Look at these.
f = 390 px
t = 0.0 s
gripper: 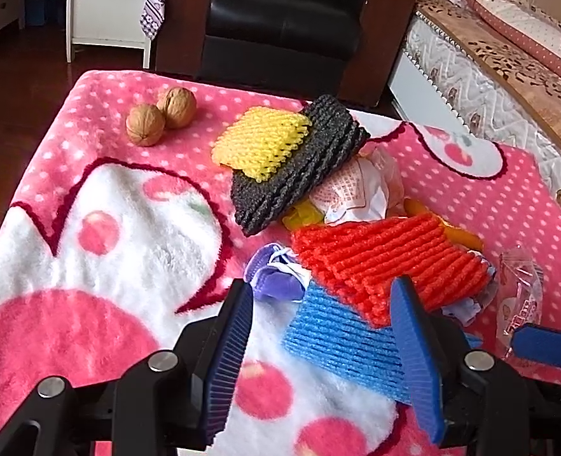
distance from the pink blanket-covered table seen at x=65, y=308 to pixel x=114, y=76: 25 cm
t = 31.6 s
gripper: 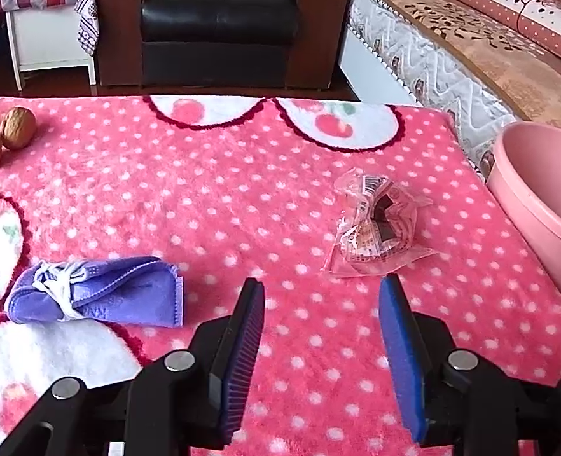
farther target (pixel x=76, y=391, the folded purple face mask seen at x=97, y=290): the folded purple face mask seen at x=97, y=290
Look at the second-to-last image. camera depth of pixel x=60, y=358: 17 cm
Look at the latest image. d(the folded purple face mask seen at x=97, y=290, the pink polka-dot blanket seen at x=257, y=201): 13 cm
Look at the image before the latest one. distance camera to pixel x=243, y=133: 27 cm
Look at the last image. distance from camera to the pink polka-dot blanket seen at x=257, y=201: 28 cm
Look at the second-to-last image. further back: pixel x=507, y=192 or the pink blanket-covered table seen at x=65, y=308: pixel x=507, y=192
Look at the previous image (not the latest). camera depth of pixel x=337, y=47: 128 cm
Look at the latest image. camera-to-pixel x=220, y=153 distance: 30 cm
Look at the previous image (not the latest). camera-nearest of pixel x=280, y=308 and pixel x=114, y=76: pixel x=280, y=308
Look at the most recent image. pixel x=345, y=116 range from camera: 35 cm
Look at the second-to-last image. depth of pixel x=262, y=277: 21 cm
